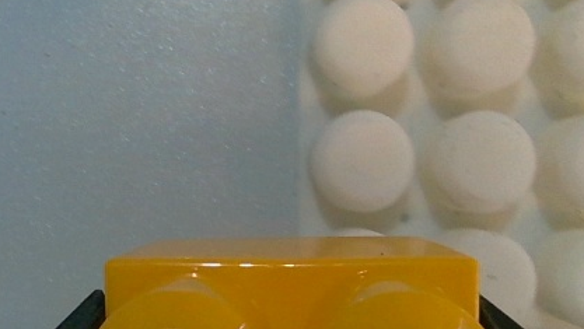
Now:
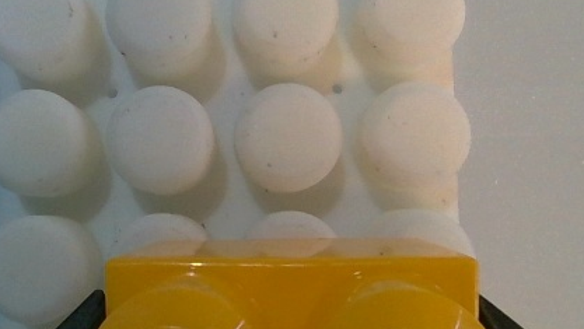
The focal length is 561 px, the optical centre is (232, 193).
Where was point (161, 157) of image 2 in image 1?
[494, 53]
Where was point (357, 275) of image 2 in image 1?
moved
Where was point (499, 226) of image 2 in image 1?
out of view
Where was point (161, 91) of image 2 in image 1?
out of view
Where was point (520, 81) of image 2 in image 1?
out of view
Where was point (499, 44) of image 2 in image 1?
out of view
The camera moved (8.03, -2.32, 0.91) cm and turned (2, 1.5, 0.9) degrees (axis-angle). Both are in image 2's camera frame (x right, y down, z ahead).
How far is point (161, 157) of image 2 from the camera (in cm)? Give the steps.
Same point in image 1: (494, 53)
Lens distortion: small
Corrected for the turn = (494, 53) rotated by (-2, -1.5, -0.9) degrees = (472, 71)
Parallax in x = 472 − 161 = 311 px
Pixels from centre = 472 − 232 = 240 px
Depth = (focal length × move right − pixels from centre × move ahead) / parallax = (561 × 8.03 − 240 × 0.91) / 311 = (4504.83 − 218.4) / 311 = 4286.43 / 311 = 13.8 cm
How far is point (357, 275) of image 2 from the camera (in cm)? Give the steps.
Same point in image 1: it moved, so can't triangulate
Depth by eye ≈ 8.5 cm
